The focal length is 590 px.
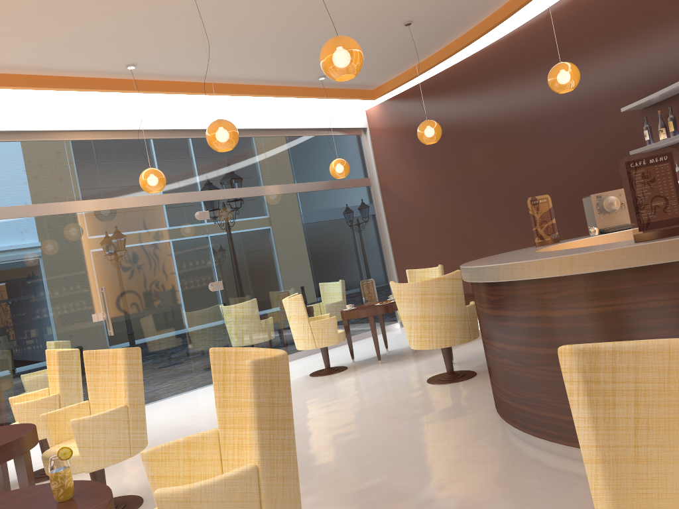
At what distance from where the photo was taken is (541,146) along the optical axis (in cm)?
746

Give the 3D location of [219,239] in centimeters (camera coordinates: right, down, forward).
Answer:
(-169, -21, 826)

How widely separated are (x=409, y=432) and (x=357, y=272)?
18.4 feet

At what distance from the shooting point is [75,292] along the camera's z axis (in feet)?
23.0

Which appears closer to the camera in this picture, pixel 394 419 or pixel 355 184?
pixel 394 419

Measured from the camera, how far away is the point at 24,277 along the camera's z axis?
671 centimetres

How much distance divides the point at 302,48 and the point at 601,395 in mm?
6854

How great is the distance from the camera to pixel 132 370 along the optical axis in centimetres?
368

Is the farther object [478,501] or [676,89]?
[676,89]

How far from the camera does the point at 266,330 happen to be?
8529mm

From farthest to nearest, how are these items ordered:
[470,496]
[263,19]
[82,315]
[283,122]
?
[283,122] → [82,315] → [263,19] → [470,496]

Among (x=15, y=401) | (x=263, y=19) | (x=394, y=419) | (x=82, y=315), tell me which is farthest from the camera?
(x=82, y=315)

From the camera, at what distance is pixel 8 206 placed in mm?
6702

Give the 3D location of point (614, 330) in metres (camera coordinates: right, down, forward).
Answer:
(1.32, 0.36, 2.83)

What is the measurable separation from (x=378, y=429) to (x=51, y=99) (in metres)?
5.58

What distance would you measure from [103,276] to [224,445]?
17.5ft

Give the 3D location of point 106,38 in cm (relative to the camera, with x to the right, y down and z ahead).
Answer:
(-239, -221, 603)

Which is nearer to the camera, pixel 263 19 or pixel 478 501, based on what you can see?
pixel 478 501

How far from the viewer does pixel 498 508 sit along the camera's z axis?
9.07 ft

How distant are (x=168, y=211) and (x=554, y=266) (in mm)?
5983

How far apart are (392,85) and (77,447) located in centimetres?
743

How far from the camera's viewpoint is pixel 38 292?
678 centimetres

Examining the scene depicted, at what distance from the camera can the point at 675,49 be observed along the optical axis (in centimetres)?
546
